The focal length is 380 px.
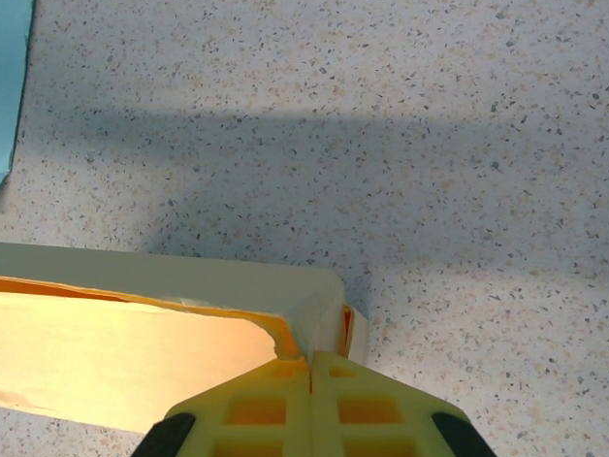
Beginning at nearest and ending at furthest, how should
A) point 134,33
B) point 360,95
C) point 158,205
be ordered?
1. point 360,95
2. point 158,205
3. point 134,33

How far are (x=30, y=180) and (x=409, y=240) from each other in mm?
263

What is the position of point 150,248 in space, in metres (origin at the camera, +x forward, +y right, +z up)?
(0.239, -0.097, -0.013)

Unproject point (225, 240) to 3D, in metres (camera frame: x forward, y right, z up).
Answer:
(0.228, -0.047, -0.007)

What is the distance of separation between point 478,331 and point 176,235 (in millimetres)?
181

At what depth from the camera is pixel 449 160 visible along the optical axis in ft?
0.669

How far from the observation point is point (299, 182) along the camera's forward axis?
0.729ft

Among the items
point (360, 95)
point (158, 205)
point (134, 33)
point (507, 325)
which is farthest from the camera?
point (134, 33)

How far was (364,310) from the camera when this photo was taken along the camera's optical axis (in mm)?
204

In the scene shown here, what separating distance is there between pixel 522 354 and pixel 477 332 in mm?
23

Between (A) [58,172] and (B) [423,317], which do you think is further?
(A) [58,172]

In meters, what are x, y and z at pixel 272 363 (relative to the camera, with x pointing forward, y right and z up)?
(0.083, -0.007, -0.030)

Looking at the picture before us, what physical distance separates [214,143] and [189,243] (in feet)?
0.211

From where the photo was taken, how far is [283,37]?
0.236 meters

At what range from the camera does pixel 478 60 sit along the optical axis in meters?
0.207

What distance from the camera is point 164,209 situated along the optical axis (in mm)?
241

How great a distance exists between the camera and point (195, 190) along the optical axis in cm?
23.7

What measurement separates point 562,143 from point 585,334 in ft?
0.312

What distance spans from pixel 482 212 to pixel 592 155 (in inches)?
2.33

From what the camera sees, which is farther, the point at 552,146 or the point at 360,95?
the point at 360,95

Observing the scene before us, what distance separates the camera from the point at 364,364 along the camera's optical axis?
0.656 feet

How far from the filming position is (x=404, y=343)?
197 millimetres
